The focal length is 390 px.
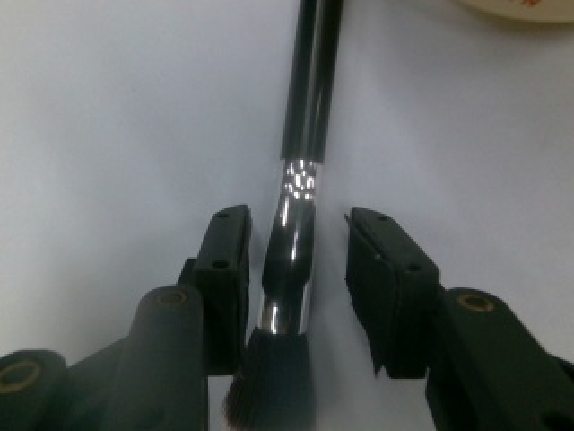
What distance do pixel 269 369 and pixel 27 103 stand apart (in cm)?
11.1

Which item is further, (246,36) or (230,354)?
(246,36)

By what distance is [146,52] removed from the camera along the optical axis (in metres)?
0.12

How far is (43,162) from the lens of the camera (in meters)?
0.12

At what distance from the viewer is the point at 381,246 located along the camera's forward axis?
78 mm

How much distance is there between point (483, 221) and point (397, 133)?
3.4cm

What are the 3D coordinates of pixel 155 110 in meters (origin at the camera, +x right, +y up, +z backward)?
(-0.041, 0.032, -0.117)

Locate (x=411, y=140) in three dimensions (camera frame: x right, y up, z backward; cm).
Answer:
(3.5, 2.1, -11.3)

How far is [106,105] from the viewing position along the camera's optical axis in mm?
118

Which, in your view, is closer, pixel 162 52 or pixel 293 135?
pixel 293 135

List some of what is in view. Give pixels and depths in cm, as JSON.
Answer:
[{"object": "makeup brush", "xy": [293, 261], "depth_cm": 8.8}, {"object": "white table", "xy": [49, 117], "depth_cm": 11.9}]

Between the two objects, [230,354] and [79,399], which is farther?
[230,354]

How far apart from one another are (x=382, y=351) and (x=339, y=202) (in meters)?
0.05

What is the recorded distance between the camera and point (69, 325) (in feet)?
0.40

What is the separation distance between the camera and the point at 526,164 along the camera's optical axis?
0.11m

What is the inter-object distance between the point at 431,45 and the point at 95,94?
101 millimetres

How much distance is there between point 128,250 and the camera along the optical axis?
4.68 inches

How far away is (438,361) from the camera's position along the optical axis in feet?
0.22
